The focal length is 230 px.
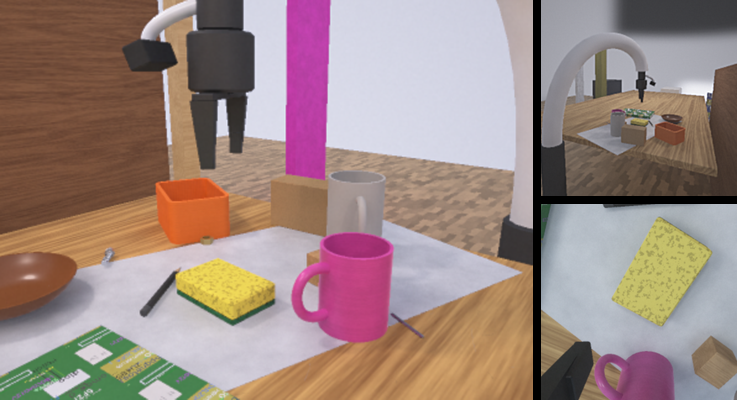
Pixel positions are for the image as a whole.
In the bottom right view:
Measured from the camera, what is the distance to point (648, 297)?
0.230 metres

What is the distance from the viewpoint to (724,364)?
0.783 feet

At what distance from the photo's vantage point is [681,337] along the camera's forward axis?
0.894 ft

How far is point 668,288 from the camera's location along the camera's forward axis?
224 mm

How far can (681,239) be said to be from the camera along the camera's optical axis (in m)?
0.204

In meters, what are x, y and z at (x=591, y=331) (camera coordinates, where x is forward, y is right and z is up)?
(0.283, -0.056, -0.036)

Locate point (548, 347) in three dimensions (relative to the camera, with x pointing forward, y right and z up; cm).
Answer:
(29.9, -11.1, -5.7)

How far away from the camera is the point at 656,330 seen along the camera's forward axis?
273mm

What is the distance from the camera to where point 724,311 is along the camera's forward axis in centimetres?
25.4

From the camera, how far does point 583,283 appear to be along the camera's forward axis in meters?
0.259

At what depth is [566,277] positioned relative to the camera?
25.9cm

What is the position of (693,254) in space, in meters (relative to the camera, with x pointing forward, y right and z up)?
(0.208, 0.053, 0.045)
